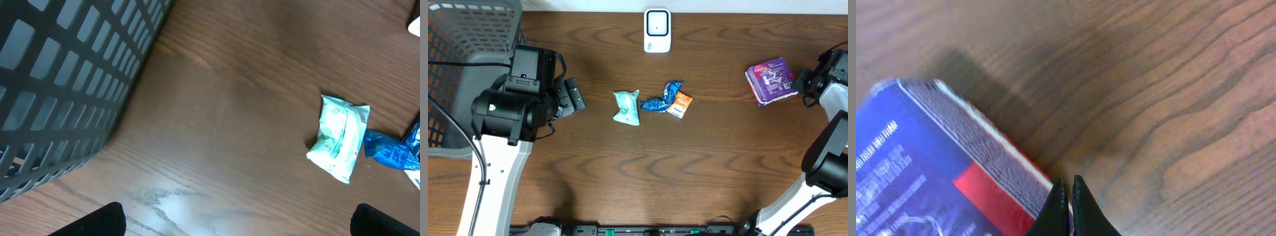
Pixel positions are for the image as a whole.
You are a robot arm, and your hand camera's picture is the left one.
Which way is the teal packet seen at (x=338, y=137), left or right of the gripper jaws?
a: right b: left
a
